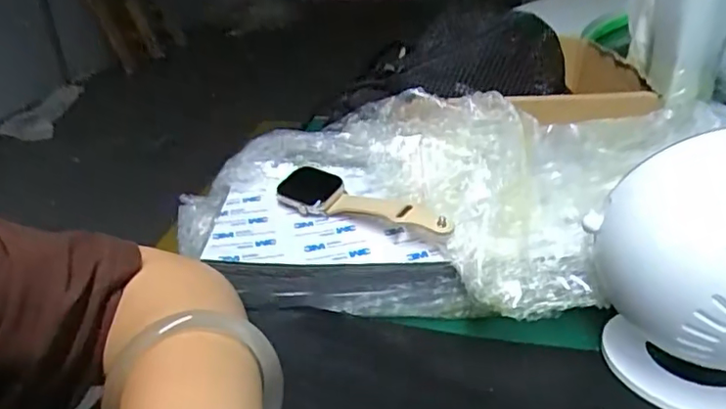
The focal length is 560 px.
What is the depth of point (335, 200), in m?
0.344
